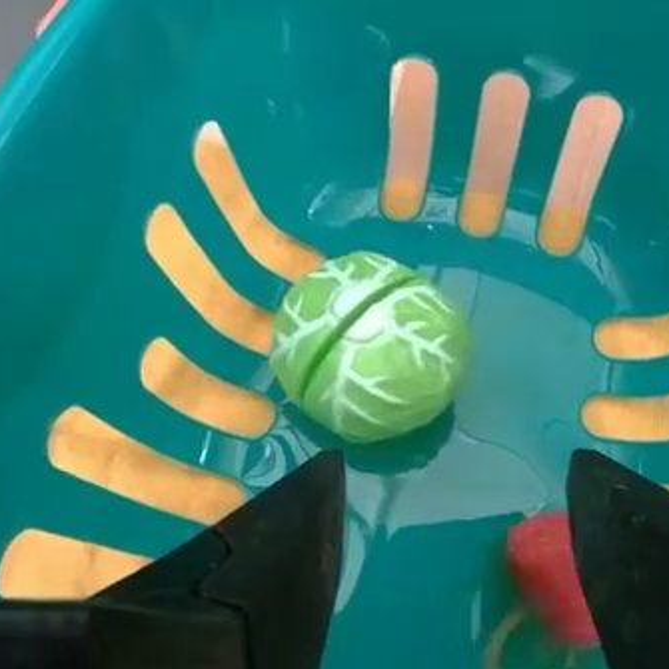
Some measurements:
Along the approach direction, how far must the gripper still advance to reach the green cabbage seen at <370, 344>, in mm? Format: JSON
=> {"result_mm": 41}
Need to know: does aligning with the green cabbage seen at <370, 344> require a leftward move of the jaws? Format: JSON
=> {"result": true}
